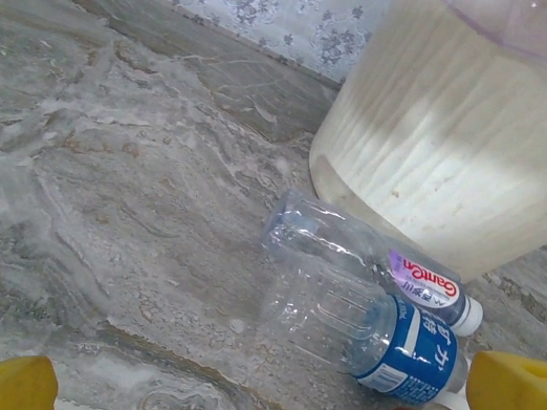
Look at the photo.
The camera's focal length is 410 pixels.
Moving the purple-labelled bottle near <307, 227> horizontally to reach the blue label near <414, 369>: right or left?
Right

The purple-labelled bottle near <307, 227> remains still. In the picture, must the blue label near <414, 369> travel down or up to get to it?
Up

Would advancing the gripper 420 mm along its pointing direction leave the fingertips short of the point level with the purple-labelled bottle near <307, 227>?
No

